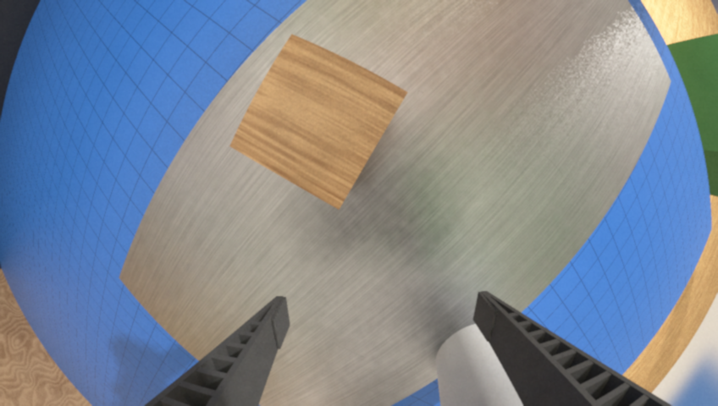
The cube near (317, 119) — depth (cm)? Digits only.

9.1

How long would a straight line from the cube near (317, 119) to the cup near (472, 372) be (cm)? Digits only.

15.2

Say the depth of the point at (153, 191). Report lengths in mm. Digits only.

150

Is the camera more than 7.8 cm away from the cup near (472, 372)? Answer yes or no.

yes

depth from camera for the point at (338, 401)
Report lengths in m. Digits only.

0.182

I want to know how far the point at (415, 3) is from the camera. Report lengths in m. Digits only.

0.124

